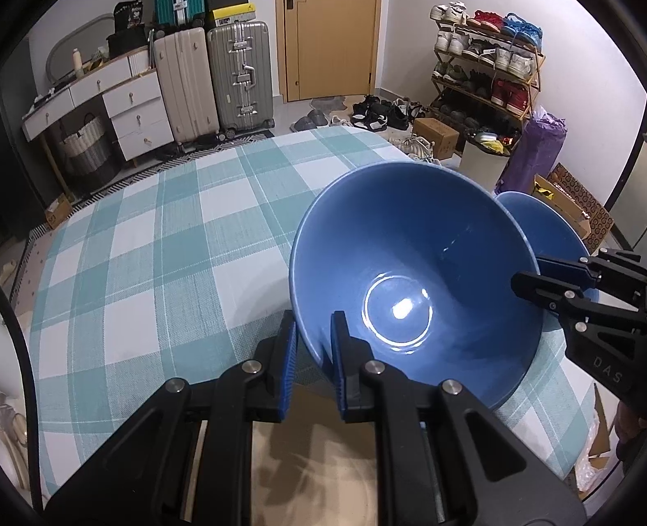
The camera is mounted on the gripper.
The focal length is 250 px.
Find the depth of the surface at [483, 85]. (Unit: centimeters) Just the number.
117
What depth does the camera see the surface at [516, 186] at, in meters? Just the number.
1.23
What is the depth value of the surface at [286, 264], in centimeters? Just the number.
31
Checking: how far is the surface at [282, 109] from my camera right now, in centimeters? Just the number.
207
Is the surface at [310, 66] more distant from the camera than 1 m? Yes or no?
Yes.
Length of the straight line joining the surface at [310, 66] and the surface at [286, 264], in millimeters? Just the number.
2536
